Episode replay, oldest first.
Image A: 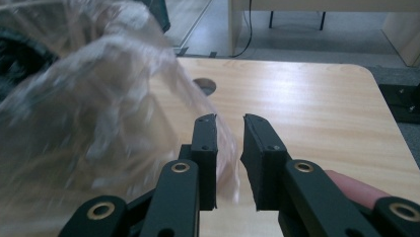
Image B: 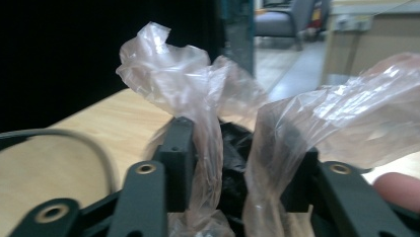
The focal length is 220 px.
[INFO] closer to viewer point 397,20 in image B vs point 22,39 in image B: Point 22,39 in image B.
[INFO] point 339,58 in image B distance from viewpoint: 131 cm.
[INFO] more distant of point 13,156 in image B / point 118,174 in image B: Point 13,156 in image B.
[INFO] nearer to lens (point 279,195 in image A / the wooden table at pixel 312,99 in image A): Point 279,195 in image A.
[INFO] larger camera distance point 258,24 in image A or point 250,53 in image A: Point 258,24 in image A.
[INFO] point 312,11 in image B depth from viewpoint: 307 cm.
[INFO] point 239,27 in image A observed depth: 184 cm.
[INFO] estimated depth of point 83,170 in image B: 34 cm.
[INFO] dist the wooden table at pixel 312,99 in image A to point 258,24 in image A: 194 cm.
